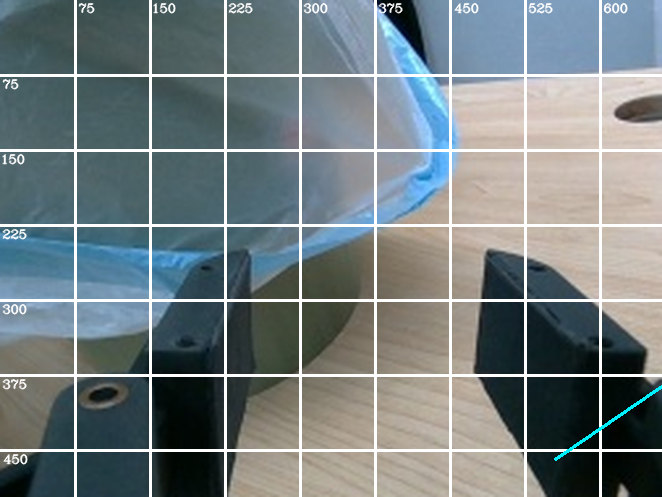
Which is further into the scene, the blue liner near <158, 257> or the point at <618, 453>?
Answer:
The blue liner near <158, 257>
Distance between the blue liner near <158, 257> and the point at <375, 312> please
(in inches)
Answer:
About 5.5 inches
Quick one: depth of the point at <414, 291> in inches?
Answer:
About 12.4 inches
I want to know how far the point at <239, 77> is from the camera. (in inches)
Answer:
About 7.9 inches
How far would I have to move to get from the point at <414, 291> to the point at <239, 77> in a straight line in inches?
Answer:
About 6.4 inches
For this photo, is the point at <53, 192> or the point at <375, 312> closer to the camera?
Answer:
The point at <53, 192>
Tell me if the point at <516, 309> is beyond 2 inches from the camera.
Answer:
Yes
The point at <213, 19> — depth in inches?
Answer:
About 7.4 inches
